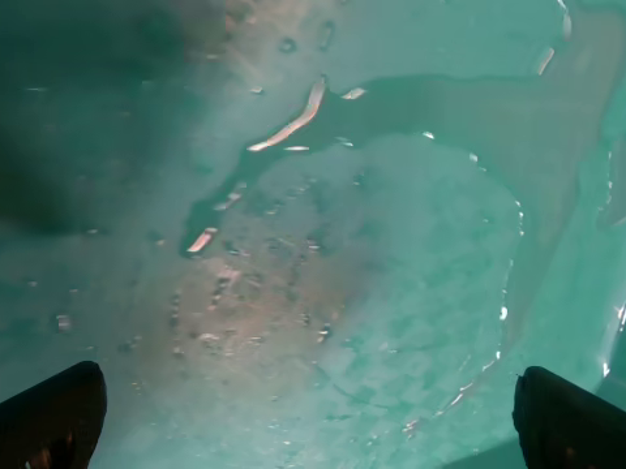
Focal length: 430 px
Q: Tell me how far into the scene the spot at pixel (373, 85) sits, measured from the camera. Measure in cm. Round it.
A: 13 centimeters.
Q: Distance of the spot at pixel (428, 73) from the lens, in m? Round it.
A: 0.13 meters.
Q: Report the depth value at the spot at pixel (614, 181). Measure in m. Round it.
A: 0.17 meters.
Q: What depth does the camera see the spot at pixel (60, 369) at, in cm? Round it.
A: 13 centimeters.
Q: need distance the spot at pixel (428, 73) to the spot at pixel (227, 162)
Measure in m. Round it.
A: 0.07 meters.
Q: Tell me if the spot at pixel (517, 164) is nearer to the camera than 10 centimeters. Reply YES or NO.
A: NO.
